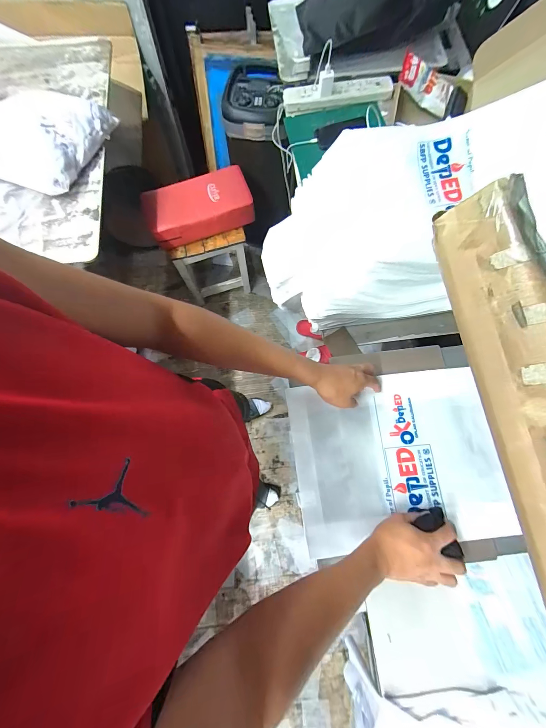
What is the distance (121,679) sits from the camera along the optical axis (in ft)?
0.506

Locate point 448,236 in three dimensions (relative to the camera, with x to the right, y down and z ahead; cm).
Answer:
(12.8, -9.3, 20.1)

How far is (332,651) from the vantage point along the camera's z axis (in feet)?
3.845

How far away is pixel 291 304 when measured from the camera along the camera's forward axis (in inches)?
28.92

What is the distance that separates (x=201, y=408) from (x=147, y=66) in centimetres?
156.9

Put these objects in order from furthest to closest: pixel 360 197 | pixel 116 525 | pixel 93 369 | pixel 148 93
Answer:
1. pixel 148 93
2. pixel 360 197
3. pixel 93 369
4. pixel 116 525

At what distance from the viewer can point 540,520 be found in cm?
15.2

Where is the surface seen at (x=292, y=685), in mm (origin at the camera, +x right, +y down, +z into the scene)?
(18, 311, 266)

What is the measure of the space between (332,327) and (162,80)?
1.396 meters

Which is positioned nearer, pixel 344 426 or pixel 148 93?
pixel 344 426

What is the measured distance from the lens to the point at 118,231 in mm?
1433

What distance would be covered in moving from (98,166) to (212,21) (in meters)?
0.885

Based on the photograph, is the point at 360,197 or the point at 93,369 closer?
the point at 93,369

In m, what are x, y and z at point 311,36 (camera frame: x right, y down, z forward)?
(0.124, -1.045, 0.879)

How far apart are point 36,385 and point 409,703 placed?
821mm

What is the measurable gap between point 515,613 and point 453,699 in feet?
0.648

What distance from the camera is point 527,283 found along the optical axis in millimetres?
163

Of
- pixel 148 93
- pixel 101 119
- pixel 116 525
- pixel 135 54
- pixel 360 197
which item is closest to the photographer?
pixel 116 525

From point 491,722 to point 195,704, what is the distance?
2.126 feet

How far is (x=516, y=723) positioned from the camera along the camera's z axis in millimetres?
490

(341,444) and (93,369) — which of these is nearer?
(93,369)

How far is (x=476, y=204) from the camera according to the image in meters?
0.189

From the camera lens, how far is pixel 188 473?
27.0 cm
